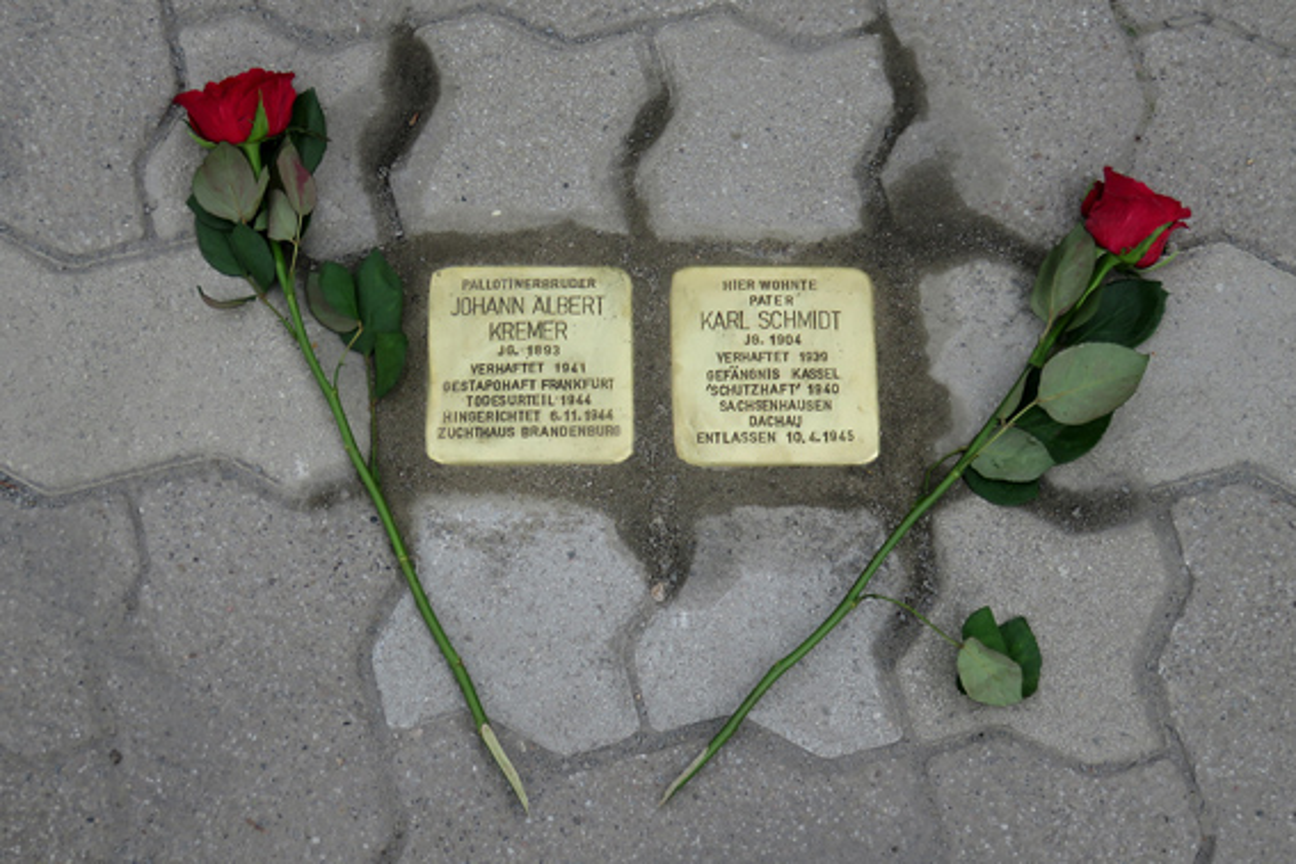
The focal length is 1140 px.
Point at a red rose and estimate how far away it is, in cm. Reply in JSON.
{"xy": [238, 106], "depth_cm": 52.2}
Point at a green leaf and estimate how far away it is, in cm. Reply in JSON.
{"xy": [1089, 380], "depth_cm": 50.9}
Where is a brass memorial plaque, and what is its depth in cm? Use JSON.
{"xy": [773, 366], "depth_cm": 56.2}
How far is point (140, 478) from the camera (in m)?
0.553
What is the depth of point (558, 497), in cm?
55.6
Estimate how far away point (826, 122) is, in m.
0.584
